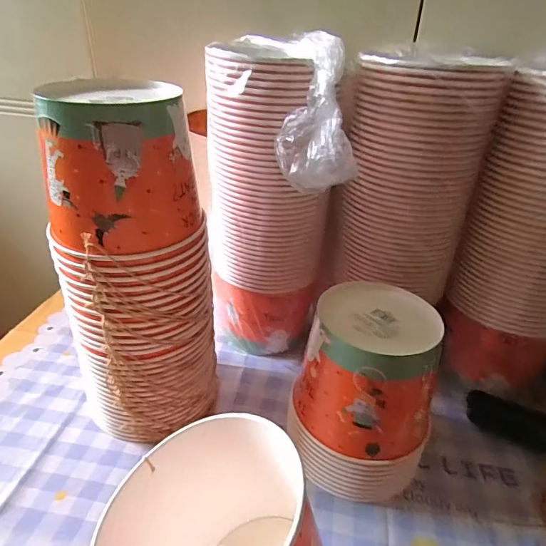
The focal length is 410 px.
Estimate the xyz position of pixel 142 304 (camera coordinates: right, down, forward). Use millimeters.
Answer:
(-133, 32, 422)

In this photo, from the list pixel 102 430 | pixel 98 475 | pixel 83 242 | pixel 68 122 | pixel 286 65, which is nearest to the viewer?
pixel 68 122

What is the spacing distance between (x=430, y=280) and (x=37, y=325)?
2.077 feet

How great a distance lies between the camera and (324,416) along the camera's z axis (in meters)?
0.44

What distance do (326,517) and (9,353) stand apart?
1.730ft

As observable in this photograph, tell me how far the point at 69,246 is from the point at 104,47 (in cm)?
37.0

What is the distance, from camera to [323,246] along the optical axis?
0.61 metres

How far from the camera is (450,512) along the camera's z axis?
1.525 ft

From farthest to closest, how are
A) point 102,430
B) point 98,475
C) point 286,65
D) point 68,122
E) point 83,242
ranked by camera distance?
1. point 102,430
2. point 98,475
3. point 286,65
4. point 83,242
5. point 68,122

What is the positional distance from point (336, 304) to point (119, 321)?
0.23m

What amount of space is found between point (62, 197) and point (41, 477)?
325mm

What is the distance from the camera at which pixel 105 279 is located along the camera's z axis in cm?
40.0

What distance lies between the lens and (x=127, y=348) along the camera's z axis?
0.44m

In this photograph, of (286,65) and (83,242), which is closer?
(83,242)

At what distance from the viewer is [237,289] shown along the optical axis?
615 mm

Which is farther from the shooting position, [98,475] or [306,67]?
[98,475]

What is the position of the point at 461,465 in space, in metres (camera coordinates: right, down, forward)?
(0.236, 0.241, 0.518)

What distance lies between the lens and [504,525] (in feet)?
1.50

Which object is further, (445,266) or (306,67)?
(445,266)

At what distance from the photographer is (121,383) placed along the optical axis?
461mm

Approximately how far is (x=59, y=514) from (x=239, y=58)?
20.33 inches

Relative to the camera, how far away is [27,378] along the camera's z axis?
60.4cm

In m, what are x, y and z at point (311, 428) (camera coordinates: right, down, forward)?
(0.043, 0.173, 0.460)
